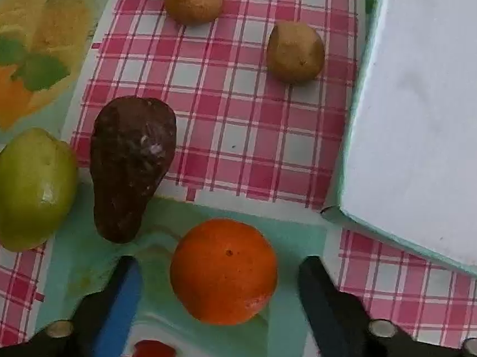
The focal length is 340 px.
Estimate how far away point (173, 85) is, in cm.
14.5
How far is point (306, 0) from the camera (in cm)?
14.5
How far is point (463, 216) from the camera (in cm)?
11.6
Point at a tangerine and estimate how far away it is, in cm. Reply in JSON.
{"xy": [223, 269], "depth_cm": 10.0}
